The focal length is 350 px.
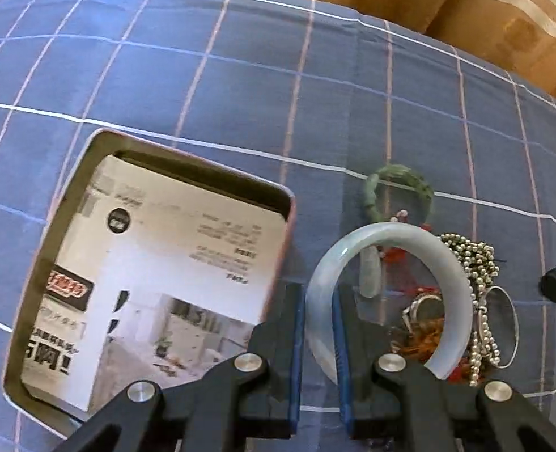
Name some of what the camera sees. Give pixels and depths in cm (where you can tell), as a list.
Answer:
- pale jade bangle [454, 284]
- open pink tin box [278, 262]: 23.8 cm
- thin wire hoop [505, 324]

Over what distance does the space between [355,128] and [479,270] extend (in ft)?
0.543

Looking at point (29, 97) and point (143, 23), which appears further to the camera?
point (143, 23)

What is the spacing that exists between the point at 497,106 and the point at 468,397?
0.379 m

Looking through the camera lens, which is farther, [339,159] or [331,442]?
[339,159]

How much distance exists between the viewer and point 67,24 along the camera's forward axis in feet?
0.929

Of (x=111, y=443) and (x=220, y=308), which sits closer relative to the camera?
(x=111, y=443)

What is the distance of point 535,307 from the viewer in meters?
0.263

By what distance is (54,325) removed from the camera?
0.680 ft

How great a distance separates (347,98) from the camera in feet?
0.982

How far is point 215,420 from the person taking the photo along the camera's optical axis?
6.4cm

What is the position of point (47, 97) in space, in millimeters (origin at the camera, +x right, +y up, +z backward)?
(-221, 115, -259)

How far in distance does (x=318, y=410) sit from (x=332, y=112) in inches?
9.55

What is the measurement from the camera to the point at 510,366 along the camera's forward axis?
0.244 meters

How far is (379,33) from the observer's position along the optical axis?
1.064 ft

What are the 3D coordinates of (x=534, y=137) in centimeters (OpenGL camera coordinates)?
(30.5, 10.3, -32.5)

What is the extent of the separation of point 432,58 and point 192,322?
0.358m

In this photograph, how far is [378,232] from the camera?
13.7 centimetres
